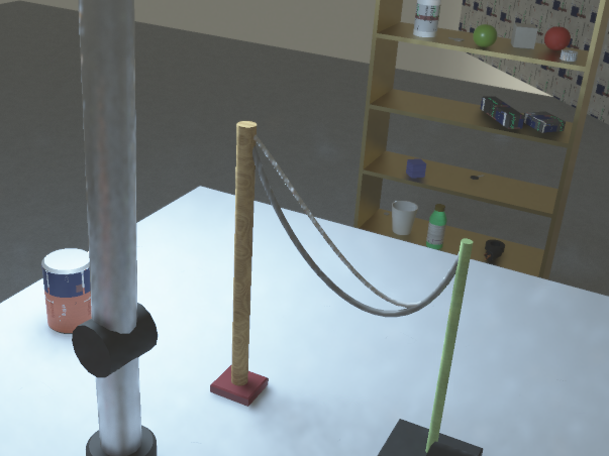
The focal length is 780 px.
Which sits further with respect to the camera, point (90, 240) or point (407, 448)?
point (407, 448)

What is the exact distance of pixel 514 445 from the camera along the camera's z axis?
1.009 m

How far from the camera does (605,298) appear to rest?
136.3 cm

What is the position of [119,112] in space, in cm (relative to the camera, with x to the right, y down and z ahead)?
(-16.9, -10.5, 71.5)

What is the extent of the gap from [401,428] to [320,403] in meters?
0.119

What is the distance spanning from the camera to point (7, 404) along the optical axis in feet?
3.348

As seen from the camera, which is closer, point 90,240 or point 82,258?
point 90,240

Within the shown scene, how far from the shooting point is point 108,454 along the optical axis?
89.9 centimetres

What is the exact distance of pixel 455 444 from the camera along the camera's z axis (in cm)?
98.2

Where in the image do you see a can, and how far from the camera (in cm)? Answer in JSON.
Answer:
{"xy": [67, 289], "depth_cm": 113.1}

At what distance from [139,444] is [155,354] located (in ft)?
0.772

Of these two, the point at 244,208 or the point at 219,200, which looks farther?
the point at 219,200

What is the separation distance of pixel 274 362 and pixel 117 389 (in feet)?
1.062

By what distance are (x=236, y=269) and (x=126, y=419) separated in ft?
0.737

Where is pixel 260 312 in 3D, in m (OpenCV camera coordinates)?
(-0.071, 0.135, 1.256)

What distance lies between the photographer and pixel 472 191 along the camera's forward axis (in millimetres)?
2286

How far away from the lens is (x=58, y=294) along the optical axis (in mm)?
1135

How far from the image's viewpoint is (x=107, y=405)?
34.11 inches
